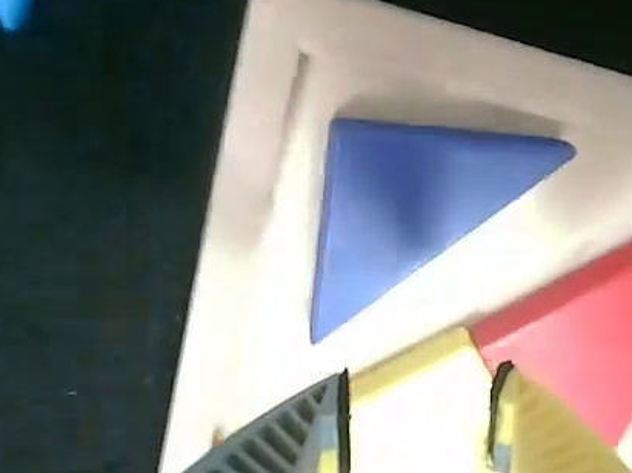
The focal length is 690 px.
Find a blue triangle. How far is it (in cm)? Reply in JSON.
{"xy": [397, 206], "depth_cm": 14.7}
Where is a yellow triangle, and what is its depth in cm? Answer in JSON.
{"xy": [412, 367], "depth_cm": 17.0}
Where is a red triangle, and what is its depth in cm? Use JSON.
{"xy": [628, 315], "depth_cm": 17.3}
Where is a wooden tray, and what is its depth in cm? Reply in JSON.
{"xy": [236, 237], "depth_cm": 14.9}
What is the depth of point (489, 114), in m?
0.144
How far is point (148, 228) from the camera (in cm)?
14.7
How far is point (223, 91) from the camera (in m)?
0.136
